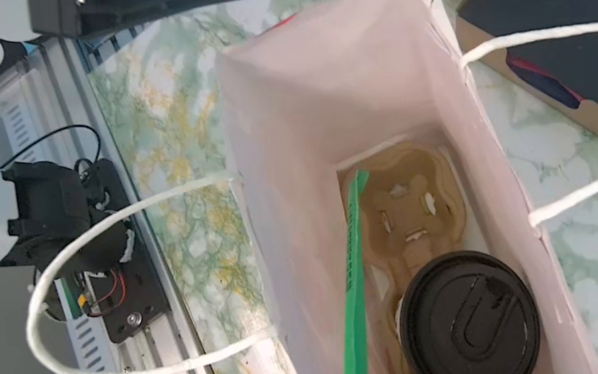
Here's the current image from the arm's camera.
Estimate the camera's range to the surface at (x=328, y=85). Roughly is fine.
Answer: About 337 millimetres
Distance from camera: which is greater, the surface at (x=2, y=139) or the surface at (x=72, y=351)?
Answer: The surface at (x=2, y=139)
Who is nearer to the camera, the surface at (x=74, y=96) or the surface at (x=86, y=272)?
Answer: The surface at (x=86, y=272)
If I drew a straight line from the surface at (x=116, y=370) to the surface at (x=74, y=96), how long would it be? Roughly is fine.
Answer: About 342 millimetres
